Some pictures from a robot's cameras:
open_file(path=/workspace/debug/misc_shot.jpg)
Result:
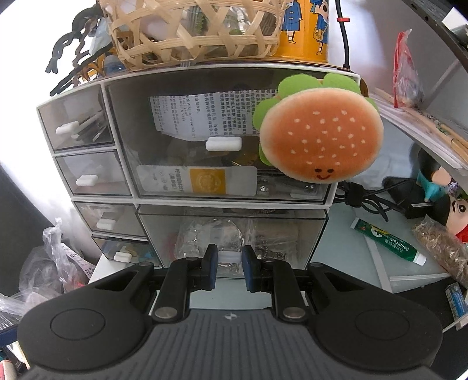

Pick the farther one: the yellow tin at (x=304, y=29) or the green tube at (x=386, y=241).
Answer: The green tube is deeper.
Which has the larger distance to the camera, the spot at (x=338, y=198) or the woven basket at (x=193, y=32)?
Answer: The spot at (x=338, y=198) lies farther out.
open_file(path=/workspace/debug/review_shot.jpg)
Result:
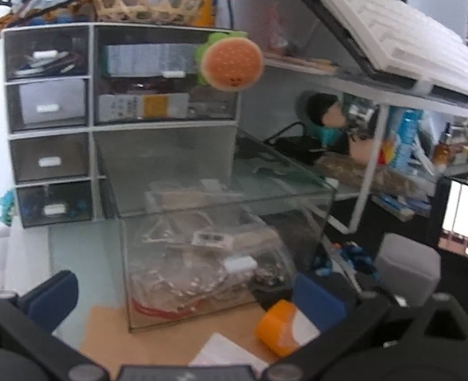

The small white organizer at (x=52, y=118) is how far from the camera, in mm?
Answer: It's about 251 mm away.
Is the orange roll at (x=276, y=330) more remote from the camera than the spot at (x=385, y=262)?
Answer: No
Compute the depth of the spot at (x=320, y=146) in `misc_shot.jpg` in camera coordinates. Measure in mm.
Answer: 87 mm.
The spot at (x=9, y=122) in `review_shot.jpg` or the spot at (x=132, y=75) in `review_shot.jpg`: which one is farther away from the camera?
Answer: The spot at (x=132, y=75) in `review_shot.jpg` is deeper.
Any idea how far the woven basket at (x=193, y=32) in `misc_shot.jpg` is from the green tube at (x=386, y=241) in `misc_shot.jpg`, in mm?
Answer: It's about 282 mm.
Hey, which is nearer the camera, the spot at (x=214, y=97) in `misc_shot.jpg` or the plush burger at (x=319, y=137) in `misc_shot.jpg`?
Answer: The plush burger at (x=319, y=137) in `misc_shot.jpg` is closest.
